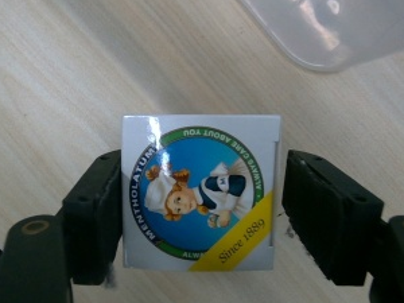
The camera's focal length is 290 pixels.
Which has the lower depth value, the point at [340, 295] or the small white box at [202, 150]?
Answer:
small white box at [202, 150]
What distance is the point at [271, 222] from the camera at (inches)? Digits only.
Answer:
2.9
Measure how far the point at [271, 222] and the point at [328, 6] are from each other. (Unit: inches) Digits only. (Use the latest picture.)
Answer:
4.6
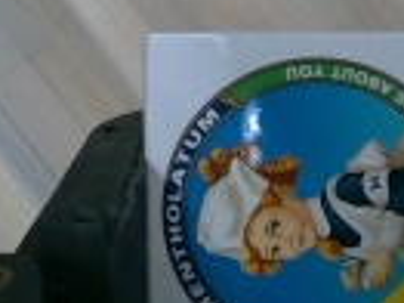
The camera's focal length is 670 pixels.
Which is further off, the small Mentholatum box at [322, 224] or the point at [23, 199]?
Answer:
point at [23, 199]
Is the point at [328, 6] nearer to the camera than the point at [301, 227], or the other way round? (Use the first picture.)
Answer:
point at [301, 227]
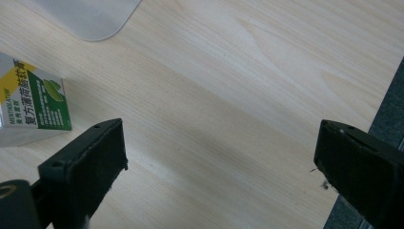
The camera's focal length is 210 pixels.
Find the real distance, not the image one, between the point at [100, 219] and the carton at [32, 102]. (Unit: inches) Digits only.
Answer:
3.9
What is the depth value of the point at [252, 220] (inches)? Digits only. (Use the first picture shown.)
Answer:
3.0
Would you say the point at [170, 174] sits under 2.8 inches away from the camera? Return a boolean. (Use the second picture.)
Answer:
False
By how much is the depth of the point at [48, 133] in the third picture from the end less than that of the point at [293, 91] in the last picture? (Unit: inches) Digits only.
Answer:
1.4
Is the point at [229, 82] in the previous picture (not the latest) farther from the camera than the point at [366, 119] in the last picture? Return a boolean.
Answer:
False
